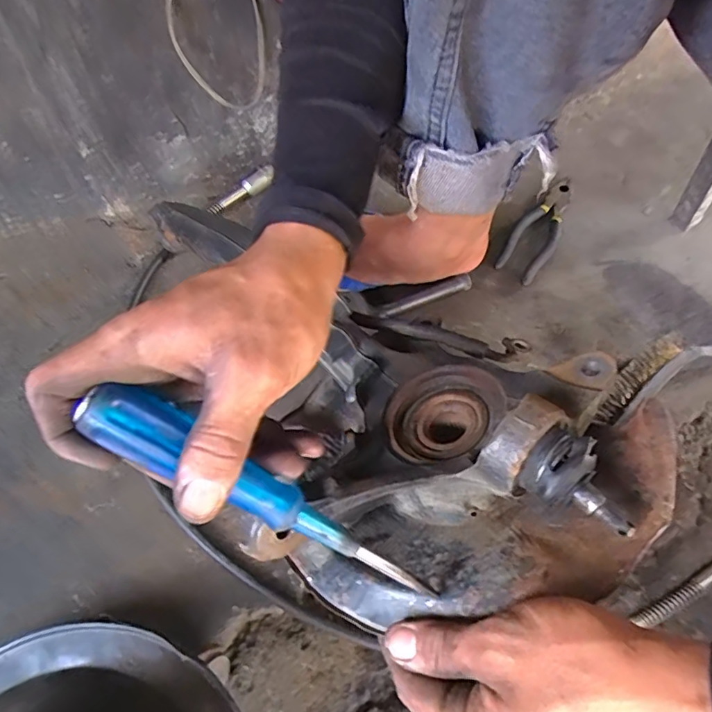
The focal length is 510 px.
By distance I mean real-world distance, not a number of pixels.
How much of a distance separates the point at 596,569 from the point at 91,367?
264mm

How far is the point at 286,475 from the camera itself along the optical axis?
238 mm

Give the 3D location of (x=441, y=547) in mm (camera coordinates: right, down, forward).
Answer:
(52, 116, 309)

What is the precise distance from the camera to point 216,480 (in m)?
0.21

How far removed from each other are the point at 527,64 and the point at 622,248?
0.44 meters

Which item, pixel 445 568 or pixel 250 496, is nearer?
pixel 250 496

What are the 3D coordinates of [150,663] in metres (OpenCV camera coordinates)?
(-0.126, 0.189, 0.312)

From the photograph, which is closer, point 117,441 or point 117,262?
point 117,441

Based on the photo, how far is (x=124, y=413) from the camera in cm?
20.6

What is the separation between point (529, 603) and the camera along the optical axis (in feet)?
0.78

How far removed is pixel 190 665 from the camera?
1.010 ft

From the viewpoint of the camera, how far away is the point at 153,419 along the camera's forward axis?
0.692ft

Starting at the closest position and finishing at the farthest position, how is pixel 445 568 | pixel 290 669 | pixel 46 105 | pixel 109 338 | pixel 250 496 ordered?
pixel 109 338 → pixel 250 496 → pixel 445 568 → pixel 290 669 → pixel 46 105

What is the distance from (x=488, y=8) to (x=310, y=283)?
0.471ft

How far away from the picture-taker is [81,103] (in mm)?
484

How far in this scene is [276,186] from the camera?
0.24 m

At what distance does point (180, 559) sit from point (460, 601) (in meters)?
0.23

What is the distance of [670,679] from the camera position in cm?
20.1

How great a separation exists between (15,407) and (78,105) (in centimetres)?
28.8

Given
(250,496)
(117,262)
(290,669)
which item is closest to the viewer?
(250,496)

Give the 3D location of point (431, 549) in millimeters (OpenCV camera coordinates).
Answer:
(46, 117, 309)

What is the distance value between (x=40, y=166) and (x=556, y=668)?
0.60m

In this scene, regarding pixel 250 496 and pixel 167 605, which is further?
pixel 167 605
